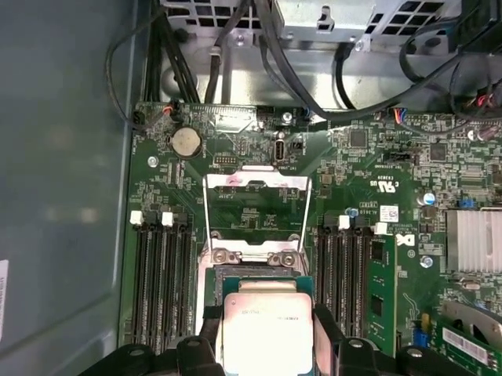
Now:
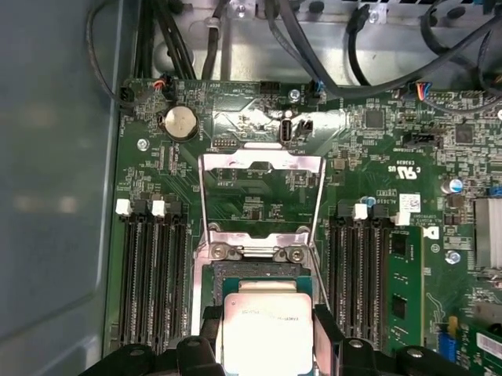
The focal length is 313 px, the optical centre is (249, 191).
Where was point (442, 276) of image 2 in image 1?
[417, 279]
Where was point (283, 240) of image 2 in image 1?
[276, 247]
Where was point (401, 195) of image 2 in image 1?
[381, 206]
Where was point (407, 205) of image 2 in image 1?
[387, 215]
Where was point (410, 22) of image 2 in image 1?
[392, 49]
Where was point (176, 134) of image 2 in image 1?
[182, 152]
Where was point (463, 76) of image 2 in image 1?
[439, 98]
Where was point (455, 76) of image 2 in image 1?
[431, 98]
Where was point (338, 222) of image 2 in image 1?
[325, 231]
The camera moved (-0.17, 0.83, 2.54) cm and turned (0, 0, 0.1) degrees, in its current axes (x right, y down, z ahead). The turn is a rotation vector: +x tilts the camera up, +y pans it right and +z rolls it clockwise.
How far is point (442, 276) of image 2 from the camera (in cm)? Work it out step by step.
Same point in image 1: (417, 279)
Lens distortion: small
With the camera's turn undone = (417, 279) rotated by (0, 0, -0.1) degrees = (417, 279)
Disparity in x = 417 - 442 = -25 px
Pixels from centre = 417 - 249 = 168 px
Depth = (focal length * move right - pixels from centre * move ahead) / disparity = (313 * (-0.17) - 168 * 2.54) / (-25) = (-53.21 - 426.72) / (-25) = -479.93 / (-25) = 19.2 cm
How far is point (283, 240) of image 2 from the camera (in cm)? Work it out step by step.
Same point in image 1: (276, 247)
Lens distortion: small
With the camera's turn undone = (276, 247) rotated by (0, 0, -0.1) degrees = (276, 247)
Disparity in x = 276 - 283 = -7 px, too small to triangulate
Estimated depth: about 18.6 cm
